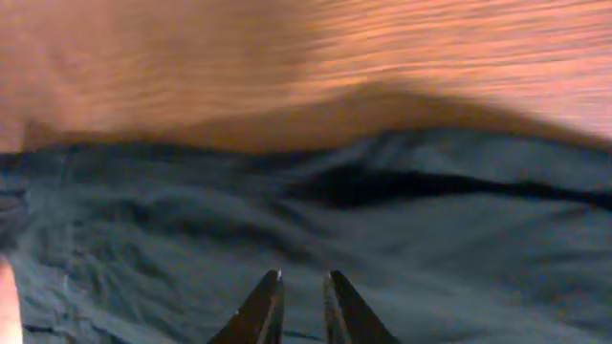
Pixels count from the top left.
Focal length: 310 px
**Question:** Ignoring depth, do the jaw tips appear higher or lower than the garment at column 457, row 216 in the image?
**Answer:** lower

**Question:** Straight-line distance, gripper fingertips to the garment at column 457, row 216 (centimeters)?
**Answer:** 10.8 centimetres

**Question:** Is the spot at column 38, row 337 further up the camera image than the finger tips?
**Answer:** no

